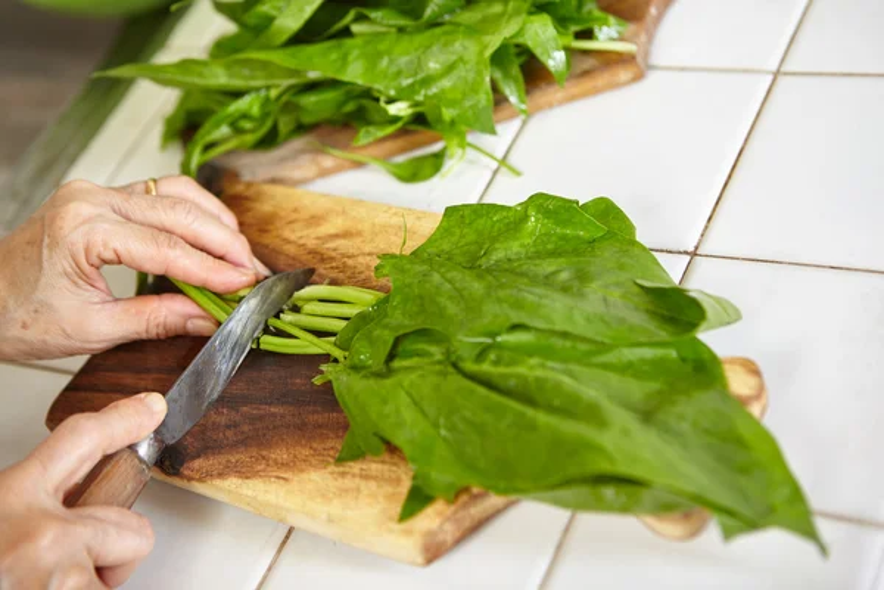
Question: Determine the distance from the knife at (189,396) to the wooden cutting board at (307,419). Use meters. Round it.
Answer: ~0.05 m

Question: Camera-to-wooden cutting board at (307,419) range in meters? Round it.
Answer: ~0.65 m

